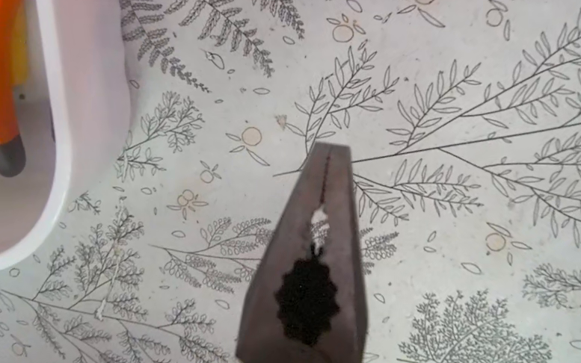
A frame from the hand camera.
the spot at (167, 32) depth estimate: 20.6 cm.
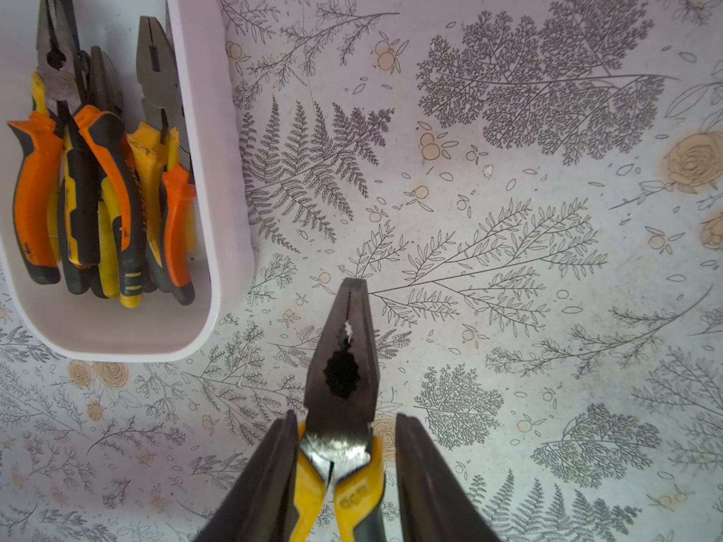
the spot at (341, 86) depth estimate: 19.7 cm.
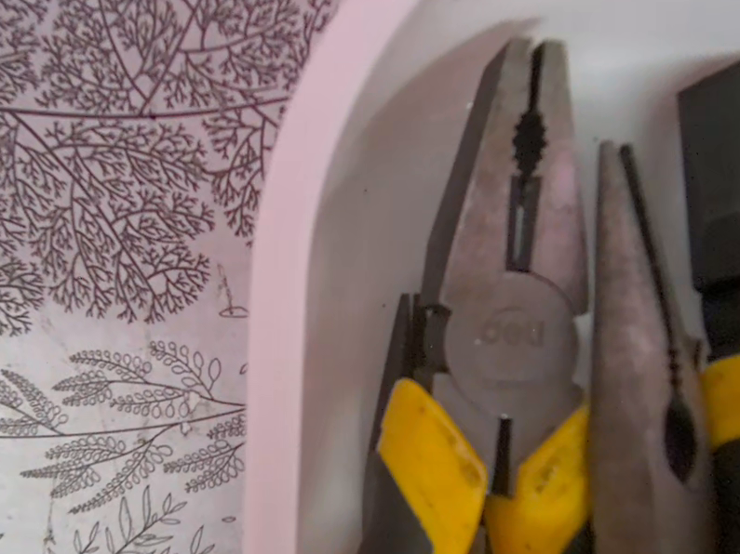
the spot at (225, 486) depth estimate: 14.1 cm.
